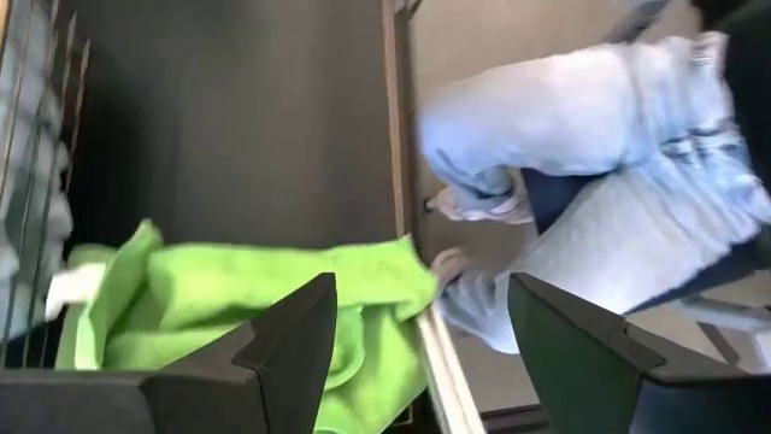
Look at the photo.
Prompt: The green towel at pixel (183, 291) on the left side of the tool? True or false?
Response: True.

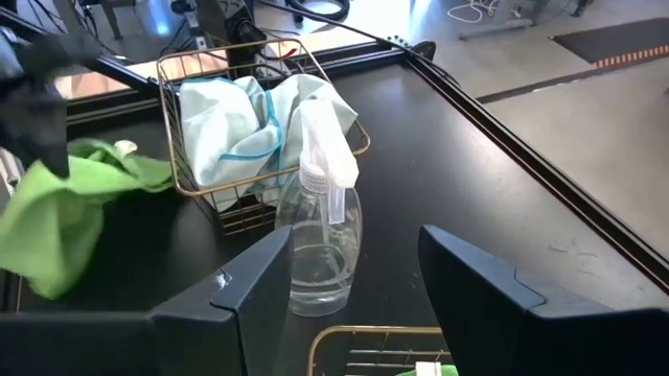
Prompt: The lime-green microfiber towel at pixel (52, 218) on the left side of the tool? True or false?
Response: True.

